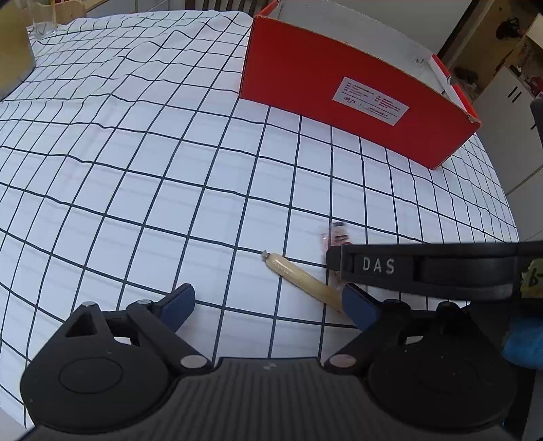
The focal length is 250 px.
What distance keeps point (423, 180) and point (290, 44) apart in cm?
22.6

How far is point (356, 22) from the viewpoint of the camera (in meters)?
0.291

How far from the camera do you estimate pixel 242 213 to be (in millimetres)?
204

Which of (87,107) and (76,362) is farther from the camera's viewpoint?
(87,107)

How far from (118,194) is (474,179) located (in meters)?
0.504

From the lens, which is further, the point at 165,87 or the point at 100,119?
the point at 165,87

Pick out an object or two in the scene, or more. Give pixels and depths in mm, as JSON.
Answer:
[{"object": "checked tablecloth", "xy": [152, 170], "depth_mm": 203}, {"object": "tan sausage stick", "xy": [303, 280], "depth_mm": 184}, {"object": "packet", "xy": [335, 233], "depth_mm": 214}]

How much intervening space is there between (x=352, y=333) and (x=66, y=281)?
0.229 metres

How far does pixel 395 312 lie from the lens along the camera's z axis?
8.7 centimetres

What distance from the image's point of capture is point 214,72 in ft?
0.922

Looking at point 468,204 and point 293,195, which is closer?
point 293,195

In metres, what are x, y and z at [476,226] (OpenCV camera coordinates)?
(0.300, 0.001, 0.275)

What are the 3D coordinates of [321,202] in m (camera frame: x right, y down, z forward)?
(0.048, -0.021, 0.226)

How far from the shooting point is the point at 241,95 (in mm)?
260

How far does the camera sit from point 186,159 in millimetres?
215

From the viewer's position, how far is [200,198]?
0.661 feet

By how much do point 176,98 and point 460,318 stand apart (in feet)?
1.004

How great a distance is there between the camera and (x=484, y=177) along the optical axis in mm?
344
